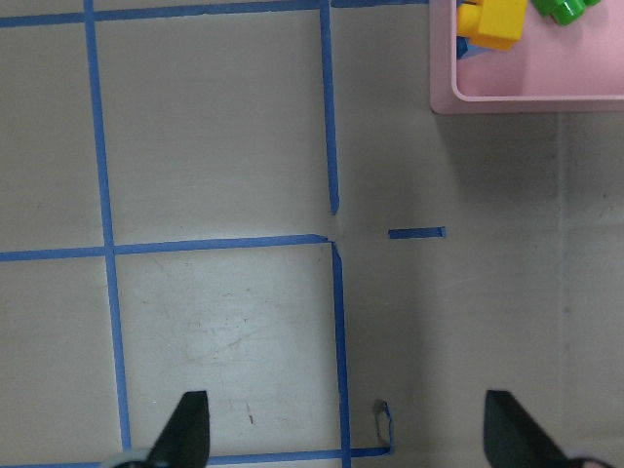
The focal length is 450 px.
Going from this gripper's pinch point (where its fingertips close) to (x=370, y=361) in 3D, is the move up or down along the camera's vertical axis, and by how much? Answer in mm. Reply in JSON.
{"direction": "down", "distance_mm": 78}

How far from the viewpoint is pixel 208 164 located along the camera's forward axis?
1.553 feet

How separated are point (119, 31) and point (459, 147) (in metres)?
0.371

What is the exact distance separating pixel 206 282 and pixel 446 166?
282 millimetres

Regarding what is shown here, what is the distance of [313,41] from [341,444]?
1.414 feet

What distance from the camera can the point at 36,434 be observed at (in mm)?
495

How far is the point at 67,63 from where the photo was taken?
46.5 cm

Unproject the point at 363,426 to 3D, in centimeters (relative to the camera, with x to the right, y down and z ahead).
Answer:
(5.3, 20.9, 49.6)

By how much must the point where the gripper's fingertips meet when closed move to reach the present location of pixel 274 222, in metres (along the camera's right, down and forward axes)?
(-0.055, -0.071, 0.318)

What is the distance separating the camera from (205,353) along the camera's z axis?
0.489 m

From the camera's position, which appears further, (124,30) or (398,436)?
(398,436)

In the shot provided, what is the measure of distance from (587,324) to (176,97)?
0.498 meters

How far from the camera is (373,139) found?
472 millimetres

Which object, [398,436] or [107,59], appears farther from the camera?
[398,436]

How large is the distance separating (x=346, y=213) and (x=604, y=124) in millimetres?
284

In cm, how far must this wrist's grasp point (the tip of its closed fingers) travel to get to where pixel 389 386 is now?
35.6

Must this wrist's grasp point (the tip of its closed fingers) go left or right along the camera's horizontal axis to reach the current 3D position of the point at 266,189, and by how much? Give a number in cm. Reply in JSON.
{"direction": "left", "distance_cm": 6.3}

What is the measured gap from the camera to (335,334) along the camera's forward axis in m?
0.488

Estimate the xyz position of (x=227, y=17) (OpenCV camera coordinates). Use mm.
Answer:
(-89, -224, 462)

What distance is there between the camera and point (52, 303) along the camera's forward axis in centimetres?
48.4

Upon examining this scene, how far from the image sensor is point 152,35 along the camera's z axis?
46.3 centimetres

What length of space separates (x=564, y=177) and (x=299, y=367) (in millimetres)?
345

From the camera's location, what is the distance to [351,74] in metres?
0.466

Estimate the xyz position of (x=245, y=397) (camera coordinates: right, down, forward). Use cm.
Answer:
(-7.6, 17.6, 49.3)
